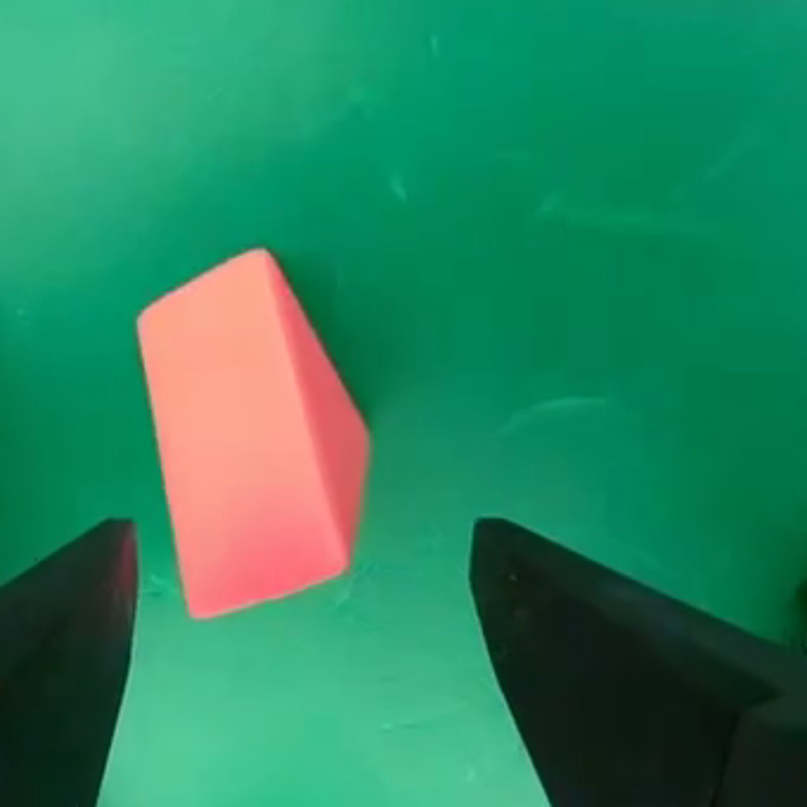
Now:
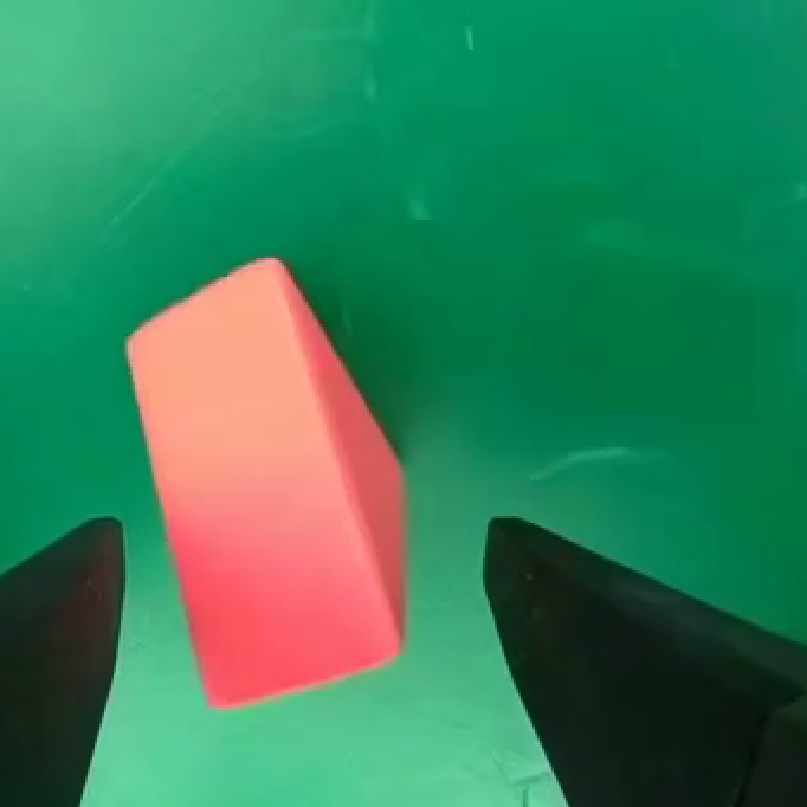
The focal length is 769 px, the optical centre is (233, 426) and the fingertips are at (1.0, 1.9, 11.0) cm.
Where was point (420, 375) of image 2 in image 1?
[395, 339]
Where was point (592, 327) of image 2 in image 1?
[546, 293]
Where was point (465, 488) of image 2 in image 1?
[433, 442]
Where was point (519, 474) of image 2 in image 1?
[484, 427]
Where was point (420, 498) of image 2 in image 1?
[386, 455]
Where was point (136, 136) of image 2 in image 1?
[157, 142]
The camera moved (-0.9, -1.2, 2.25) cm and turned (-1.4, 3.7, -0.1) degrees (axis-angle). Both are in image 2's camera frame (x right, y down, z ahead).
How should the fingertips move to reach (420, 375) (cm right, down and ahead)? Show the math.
Same point in image 1: (395, 339)
Lens distortion: small
Corrected for the turn = (395, 339) rotated by (1.4, -3.7, 0.1) degrees = (344, 321)
Disparity in x = 344 − 420 = -76 px
Pixels from centre = 344 − 233 = 111 px
Depth = (focal length × move right − pixels from centre × move ahead) ÷ disparity = (769 × (-0.9) − 111 × 2.25) ÷ (-76) = (-692.1 − 249.75) ÷ (-76) = -941.85 ÷ (-76) = 12.4 cm
Right of the camera = (x − centre x) × depth ÷ focal length = (420 − 233) × 12.4 ÷ 769 = 3.0 cm
Down from the camera = (y − centre y) × depth ÷ focal length = (375 − 426) × 12.4 ÷ 769 = -0.8 cm
From the fingertips = (right, down, depth) − fingertips = (3.0, -0.8, 12.4) − (1.0, 1.9, 11.0) = (2.0, -2.7, 1.4) cm
Between the fingers? no
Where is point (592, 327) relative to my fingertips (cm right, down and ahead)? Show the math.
Same point in image 1: (546, 293)
Lens distortion: small
Corrected for the turn = (546, 293) rotated by (1.4, -3.7, 0.1) degrees = (491, 277)
Disparity in x = 491 − 592 = -101 px
Pixels from centre = 491 − 233 = 258 px
Depth = (focal length × move right − pixels from centre × move ahead) ÷ disparity = (769 × (-0.9) − 258 × 2.25) ÷ (-101) = (-692.1 − 580.5) ÷ (-101) = -1272.6 ÷ (-101) = 12.6 cm
Right of the camera = (x − centre x) × depth ÷ focal length = (592 − 233) × 12.6 ÷ 769 = 5.9 cm
Down from the camera = (y − centre y) × depth ÷ focal length = (327 − 426) × 12.6 ÷ 769 = -1.6 cm
From the fingertips = (right, down, depth) − fingertips = (5.9, -1.6, 12.6) − (1.0, 1.9, 11.0) = (4.9, -3.5, 1.6) cm
Between the fingers? no
